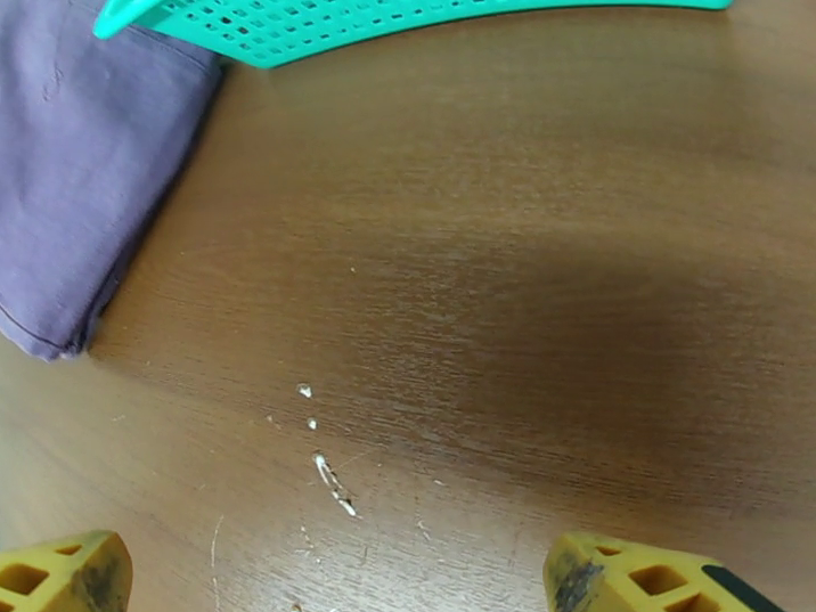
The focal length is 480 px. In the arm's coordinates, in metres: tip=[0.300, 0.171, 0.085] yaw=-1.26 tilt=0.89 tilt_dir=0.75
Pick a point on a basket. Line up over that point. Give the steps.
Basket: at (267, 1)
Where the gripper would land: (463, 516)
Gap right in the image ≈ -0.049 m
Gap up in the image ≈ 0.215 m
Image right, in the arm's axes = (cos(yaw), sin(yaw)) = (cos(-1.26), sin(-1.26)) = (0.306, -0.952)
Image up, in the arm's axes = (-sin(yaw), cos(yaw)) = (0.952, 0.306)
Move = gap right × image right + gap up × image up = -0.049 × (0.306, -0.952) + 0.215 × (0.952, 0.306) = (0.190, 0.112) m
New position = tip + move = (0.300, 0.171) + (0.190, 0.112) = (0.490, 0.283) m
Length of the move = √(0.190² + 0.112²) = 0.221 m
Lined up to begin with (within 0.02 m)? 0.221 ≥ 0.02, so no
